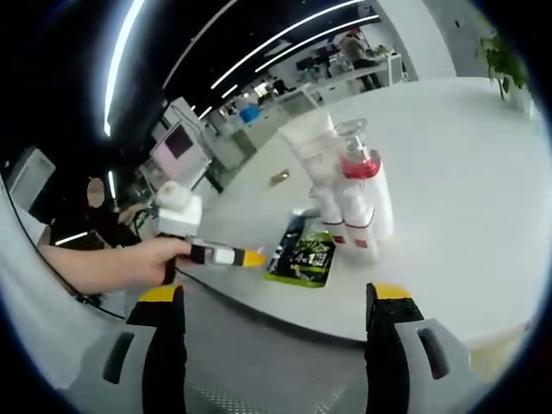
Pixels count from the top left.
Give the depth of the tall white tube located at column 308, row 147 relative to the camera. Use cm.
around 18.8cm
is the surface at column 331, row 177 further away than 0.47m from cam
no
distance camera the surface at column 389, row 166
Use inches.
around 12.6in
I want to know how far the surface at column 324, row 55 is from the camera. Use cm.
around 355.9cm
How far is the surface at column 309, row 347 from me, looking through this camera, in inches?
around 6.8in
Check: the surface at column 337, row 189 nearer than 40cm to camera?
yes
